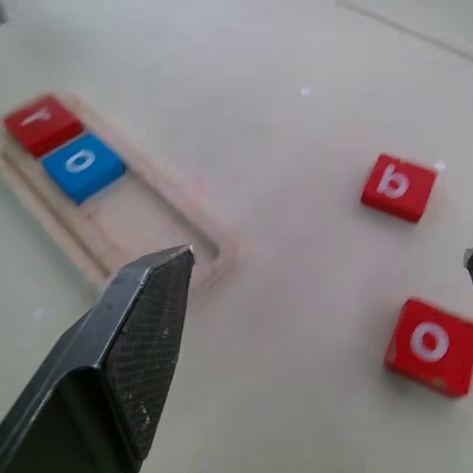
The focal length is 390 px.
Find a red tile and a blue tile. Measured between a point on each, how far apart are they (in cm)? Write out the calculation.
Red tile: at (42, 125), depth ≈ 21.8 cm
Blue tile: at (85, 167), depth ≈ 20.3 cm
Difference in the image plane ≈ 4.1 cm
Depth difference = 21.8 - 20.3 = 1.5 cm
Straight-line distance = sqrt(difference in the image plane^2 + depth difference^2) = sqrt(4.1^2 + 1.5^2) = 4.4 cm
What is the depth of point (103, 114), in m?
0.232
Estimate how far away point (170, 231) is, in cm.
18.9
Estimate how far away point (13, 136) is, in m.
0.218
